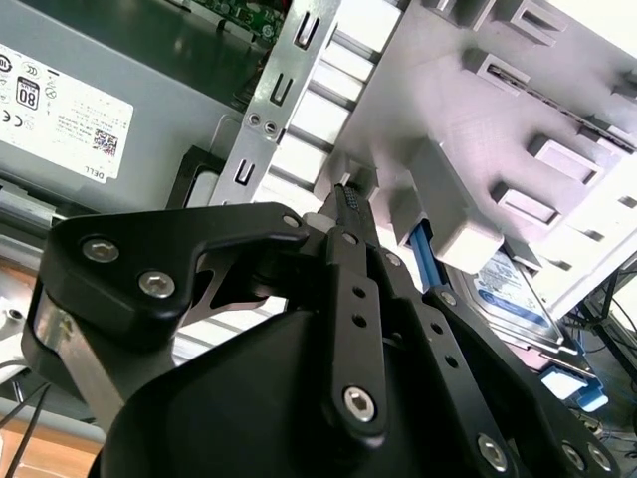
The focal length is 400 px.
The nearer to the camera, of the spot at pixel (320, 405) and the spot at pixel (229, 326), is the spot at pixel (320, 405).
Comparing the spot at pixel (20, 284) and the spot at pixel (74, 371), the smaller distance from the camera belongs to the spot at pixel (74, 371).
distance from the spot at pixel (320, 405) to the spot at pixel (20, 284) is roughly 46.8 cm
